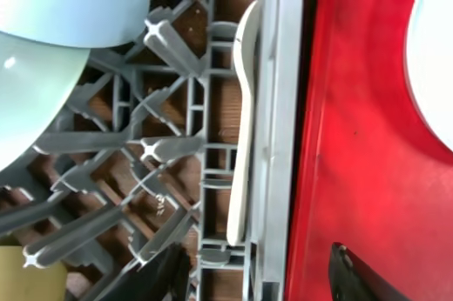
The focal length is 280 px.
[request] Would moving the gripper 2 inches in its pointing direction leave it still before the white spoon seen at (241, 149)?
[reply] Yes
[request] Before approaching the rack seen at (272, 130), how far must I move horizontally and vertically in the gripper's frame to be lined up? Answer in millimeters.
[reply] Right by 6 millimeters, up by 30 millimeters
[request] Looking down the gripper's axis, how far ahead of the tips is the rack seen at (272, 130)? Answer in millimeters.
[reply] About 41 millimeters
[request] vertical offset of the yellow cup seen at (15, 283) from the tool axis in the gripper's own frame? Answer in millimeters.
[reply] Down by 56 millimeters
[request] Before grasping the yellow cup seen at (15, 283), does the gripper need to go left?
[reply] Yes
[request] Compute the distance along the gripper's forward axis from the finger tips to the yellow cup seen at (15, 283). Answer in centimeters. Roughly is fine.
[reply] About 4 centimeters
